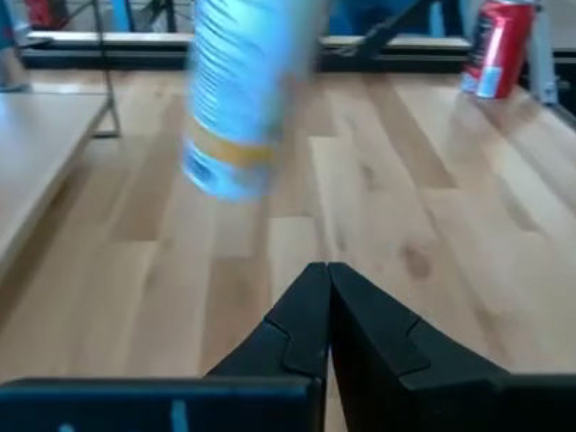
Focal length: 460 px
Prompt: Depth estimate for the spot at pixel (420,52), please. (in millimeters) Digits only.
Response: 692

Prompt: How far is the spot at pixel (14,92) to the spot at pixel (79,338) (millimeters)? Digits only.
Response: 403

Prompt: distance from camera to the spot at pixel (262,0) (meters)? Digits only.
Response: 0.170

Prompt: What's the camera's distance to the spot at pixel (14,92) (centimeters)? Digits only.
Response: 54.2

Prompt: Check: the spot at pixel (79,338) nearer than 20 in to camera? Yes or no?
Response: Yes

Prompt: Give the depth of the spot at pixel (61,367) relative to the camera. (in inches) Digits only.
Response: 10.2

